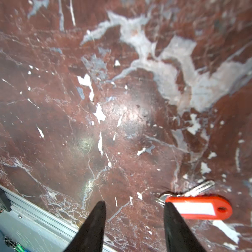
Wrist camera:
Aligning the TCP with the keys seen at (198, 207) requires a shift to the right.
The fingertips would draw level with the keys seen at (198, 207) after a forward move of 11 mm.
